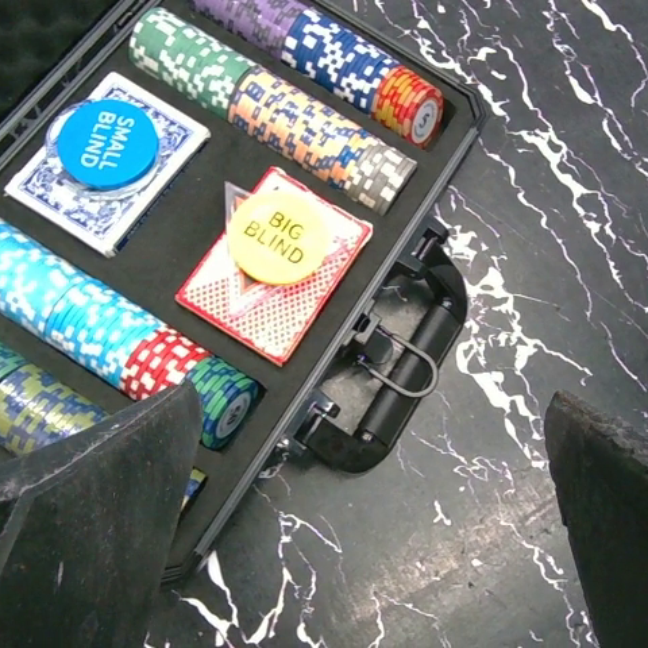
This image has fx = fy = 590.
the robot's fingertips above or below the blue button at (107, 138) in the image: Below.
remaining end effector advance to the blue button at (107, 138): 18.3 cm.
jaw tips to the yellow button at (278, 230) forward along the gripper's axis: 14.5 cm.
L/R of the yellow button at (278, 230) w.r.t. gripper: Left.
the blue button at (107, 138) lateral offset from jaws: Left 13.6 cm.
